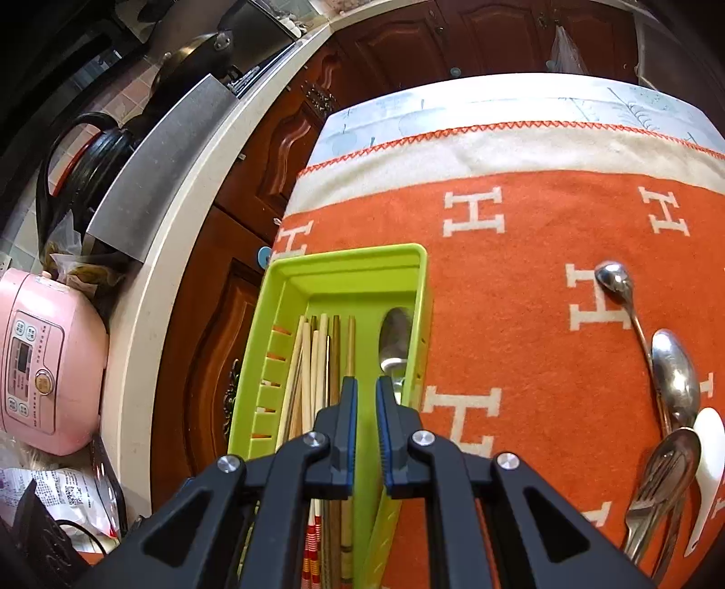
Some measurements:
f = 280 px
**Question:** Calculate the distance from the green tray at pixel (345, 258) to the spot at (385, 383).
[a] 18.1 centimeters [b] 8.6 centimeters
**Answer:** b

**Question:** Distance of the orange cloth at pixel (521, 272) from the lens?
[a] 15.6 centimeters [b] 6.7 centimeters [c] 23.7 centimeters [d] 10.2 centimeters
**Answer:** a

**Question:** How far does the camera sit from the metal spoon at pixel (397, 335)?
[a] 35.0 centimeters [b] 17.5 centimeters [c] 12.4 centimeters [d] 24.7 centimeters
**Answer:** b

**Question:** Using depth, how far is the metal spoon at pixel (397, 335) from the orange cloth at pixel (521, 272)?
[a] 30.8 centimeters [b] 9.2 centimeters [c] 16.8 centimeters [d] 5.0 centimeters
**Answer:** b

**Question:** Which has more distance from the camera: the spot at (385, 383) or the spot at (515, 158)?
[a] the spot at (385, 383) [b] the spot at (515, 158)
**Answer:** b

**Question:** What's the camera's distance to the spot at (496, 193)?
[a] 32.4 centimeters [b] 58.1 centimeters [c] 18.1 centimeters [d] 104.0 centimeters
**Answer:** c

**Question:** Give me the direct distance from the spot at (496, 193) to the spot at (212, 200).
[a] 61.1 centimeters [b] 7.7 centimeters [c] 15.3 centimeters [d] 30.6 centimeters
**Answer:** d

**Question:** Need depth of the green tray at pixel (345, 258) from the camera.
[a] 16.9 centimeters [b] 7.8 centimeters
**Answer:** a

